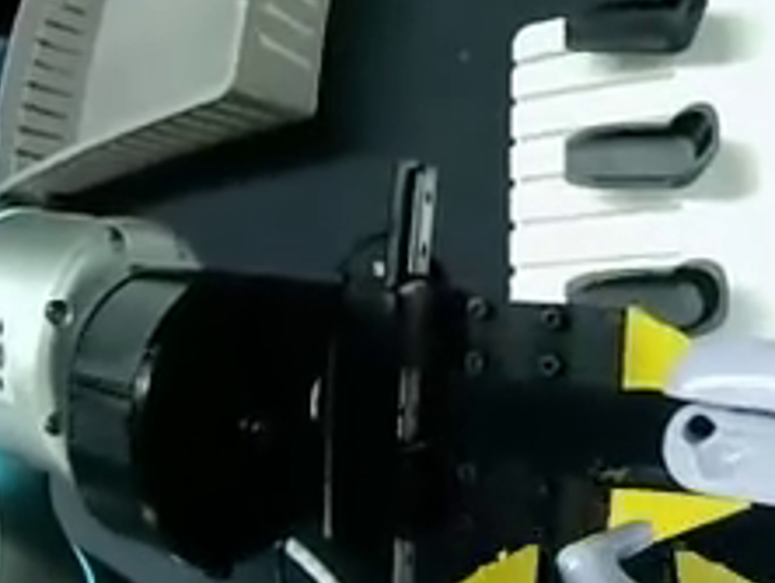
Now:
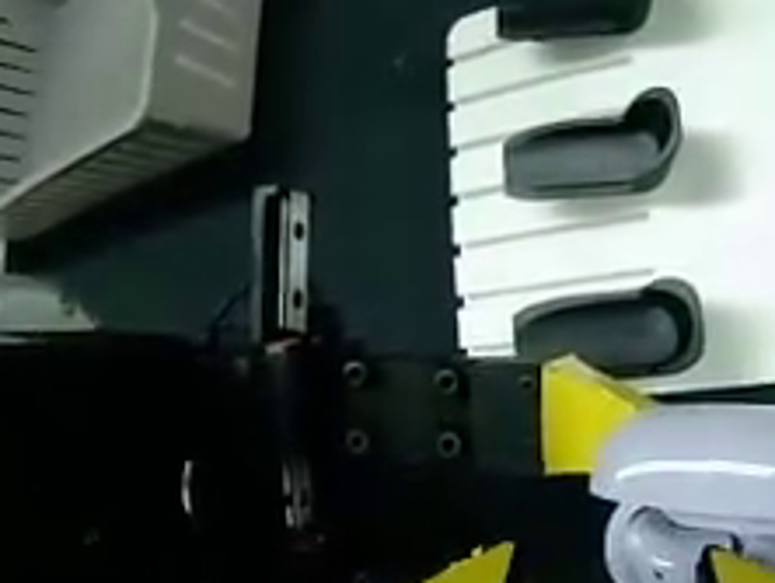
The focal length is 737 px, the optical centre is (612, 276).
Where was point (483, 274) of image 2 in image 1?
[537, 247]
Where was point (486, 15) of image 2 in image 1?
[551, 26]
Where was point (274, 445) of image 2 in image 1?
[400, 364]
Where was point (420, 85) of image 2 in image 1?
[484, 81]
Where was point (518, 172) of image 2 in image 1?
[576, 163]
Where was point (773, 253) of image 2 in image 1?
out of view
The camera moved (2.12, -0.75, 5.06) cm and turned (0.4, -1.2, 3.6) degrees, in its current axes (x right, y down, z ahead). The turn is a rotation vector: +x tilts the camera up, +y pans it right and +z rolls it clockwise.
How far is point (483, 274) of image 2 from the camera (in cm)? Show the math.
In image 1: (537, 247)
Lens distortion: small
Without the rotation = (537, 247) rotated by (-0.4, 1.2, -3.6) degrees = (551, 256)
Disparity in x = 551 - 483 = 68 px
Pixels from centre = 551 - 612 = -61 px
Depth = (focal length * move right - pixels from centre * move ahead) / disparity = (737 * 2.12 - (-61) * 5.06) / 68 = (1562.44 - (-308.66)) / 68 = 1871.1 / 68 = 27.5 cm
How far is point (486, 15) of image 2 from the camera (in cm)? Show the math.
In image 1: (551, 26)
Lens distortion: too large to triangulate
Depth ~ 28.7 cm
